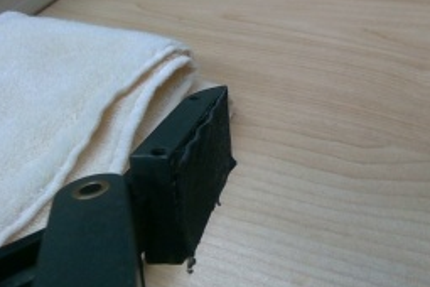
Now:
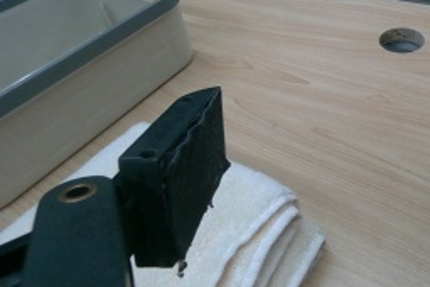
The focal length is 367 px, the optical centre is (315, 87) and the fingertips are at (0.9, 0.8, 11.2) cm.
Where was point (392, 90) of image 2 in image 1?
out of view
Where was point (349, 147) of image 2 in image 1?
[261, 25]
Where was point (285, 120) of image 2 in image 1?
[192, 13]
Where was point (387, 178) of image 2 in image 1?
[300, 44]
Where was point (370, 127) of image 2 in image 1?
[283, 6]
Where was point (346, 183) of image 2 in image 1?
[257, 54]
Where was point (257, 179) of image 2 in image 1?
[141, 35]
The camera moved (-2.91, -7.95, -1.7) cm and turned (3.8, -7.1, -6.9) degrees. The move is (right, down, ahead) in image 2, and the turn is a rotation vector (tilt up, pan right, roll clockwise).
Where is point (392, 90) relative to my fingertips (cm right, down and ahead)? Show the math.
Match in image 1: out of view, so can't triangulate
Depth ≈ 34.6 cm
Right of the camera = (x - centre x) × depth / focal length = (392 - 315) × 34.6 / 367 = 7.3 cm
Down from the camera = (y - centre y) × depth / focal length = (90 - 87) × 34.6 / 367 = 0.3 cm
Offset = (right, down, depth) - fingertips = (7.3, 0.3, 34.6) - (0.9, 0.8, 11.2) = (6.4, -0.5, 23.4) cm
Is that point where the fingertips would close? no
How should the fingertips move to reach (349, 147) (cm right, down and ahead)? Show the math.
Match in image 1: (261, 25)
Lens distortion: small
Corrected for the turn = (261, 25) rotated by (-3.8, 7.1, 6.9) degrees = (313, 47)
Parallax in y = 47 - 147 = -100 px
Pixels from centre = 47 - 87 = -40 px
Depth = (focal length × move down - pixels from centre × move ahead) / parallax = (367 × (-7.95) - (-40) × (-1.7)) / (-100) = (-2917.65 - 68) / (-100) = -2985.65 / (-100) = 29.9 cm
Right of the camera = (x - centre x) × depth / focal length = (349 - 315) × 29.9 / 367 = 2.8 cm
Down from the camera = (y - centre y) × depth / focal length = (147 - 87) × 29.9 / 367 = 4.9 cm
Offset = (right, down, depth) - fingertips = (2.8, 4.9, 29.9) - (0.9, 0.8, 11.2) = (1.9, 4.1, 18.7) cm
Is that point where the fingertips would close? no
